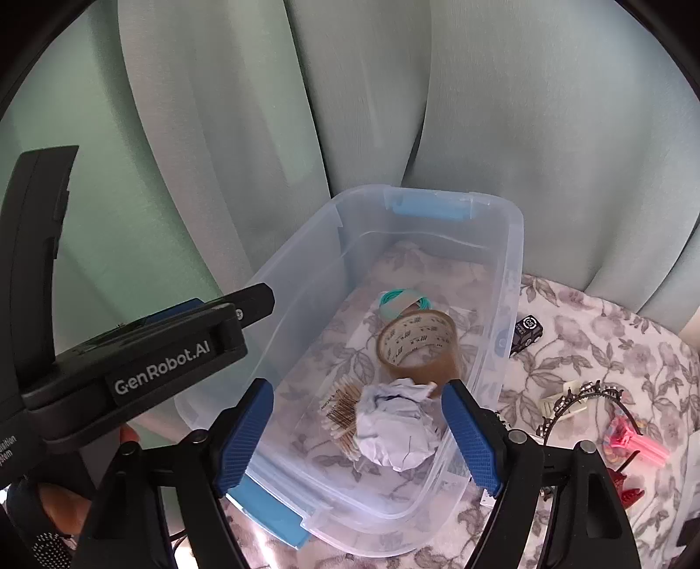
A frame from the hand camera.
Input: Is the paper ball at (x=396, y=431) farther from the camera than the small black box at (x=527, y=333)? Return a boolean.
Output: false
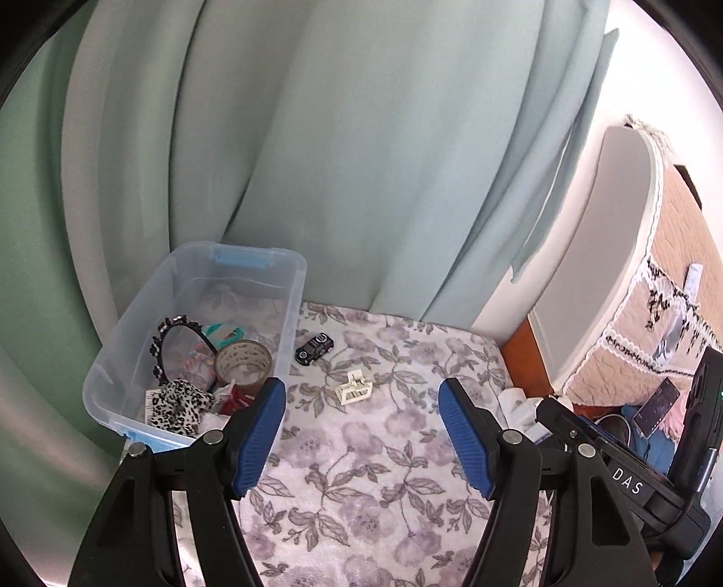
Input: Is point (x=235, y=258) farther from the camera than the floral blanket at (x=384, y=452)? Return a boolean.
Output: true
